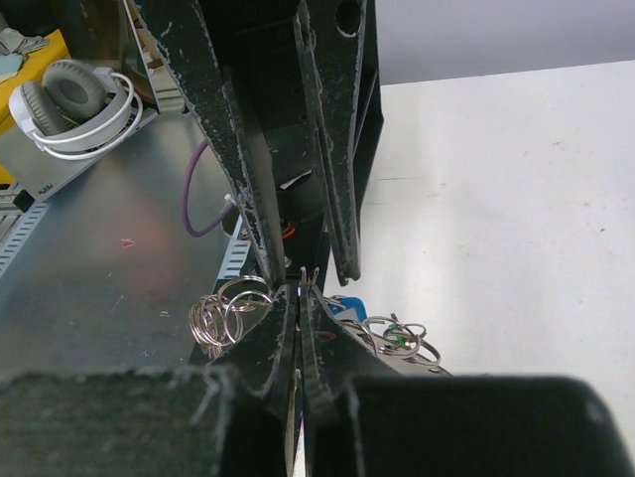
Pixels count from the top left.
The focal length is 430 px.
Query: What's the camera depth reading for pixel (x=15, y=437)?
Result: Maybe 2.9 cm.
Query: In the actual world, pixel (x=15, y=437) is how far from pixel (x=616, y=417)?
Result: roughly 40.1 cm
Query: What's the z-distance of pixel (x=228, y=137) from the camera?
Result: The camera is 13.5 cm from pixel (x=228, y=137).
